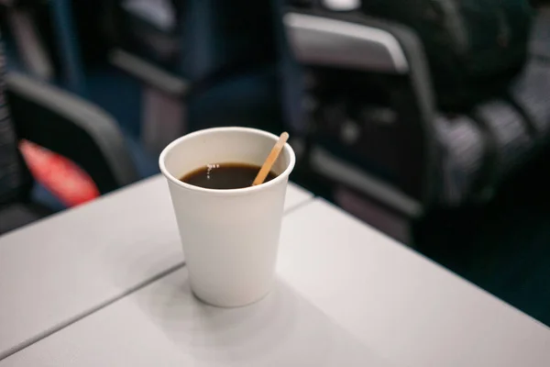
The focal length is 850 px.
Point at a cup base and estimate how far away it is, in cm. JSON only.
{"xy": [229, 304], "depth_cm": 53.5}
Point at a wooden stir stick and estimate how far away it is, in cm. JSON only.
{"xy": [270, 160], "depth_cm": 51.4}
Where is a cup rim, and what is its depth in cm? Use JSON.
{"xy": [226, 191], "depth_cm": 48.0}
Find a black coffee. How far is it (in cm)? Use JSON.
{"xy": [225, 176], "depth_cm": 54.2}
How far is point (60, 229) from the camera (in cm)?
60.7
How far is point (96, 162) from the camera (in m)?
0.716
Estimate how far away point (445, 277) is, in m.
0.562
